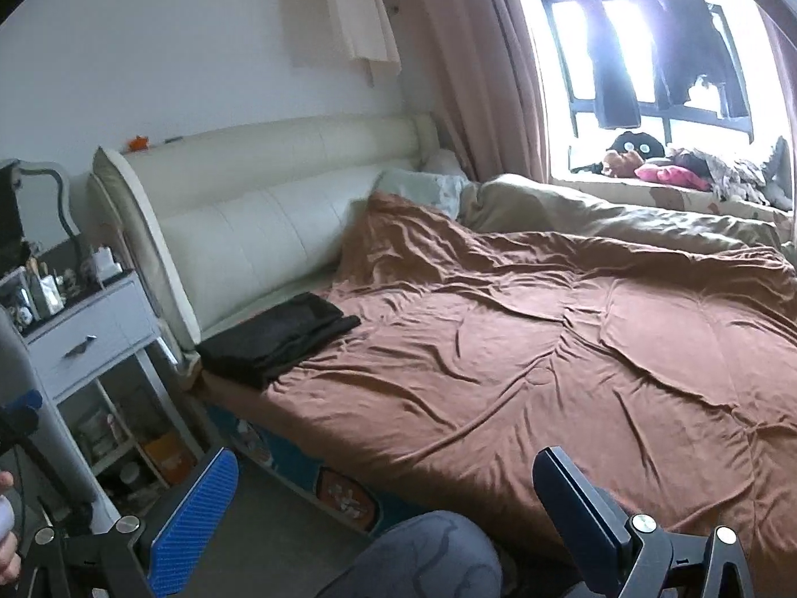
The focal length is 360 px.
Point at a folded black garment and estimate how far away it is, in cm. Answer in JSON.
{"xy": [281, 339], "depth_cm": 73.5}
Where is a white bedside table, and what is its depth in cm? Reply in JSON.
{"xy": [87, 332], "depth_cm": 59.0}
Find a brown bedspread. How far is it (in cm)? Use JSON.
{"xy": [560, 361], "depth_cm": 53.7}
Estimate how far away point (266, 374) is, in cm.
66.6
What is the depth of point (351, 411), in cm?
55.6
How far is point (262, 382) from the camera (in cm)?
66.1
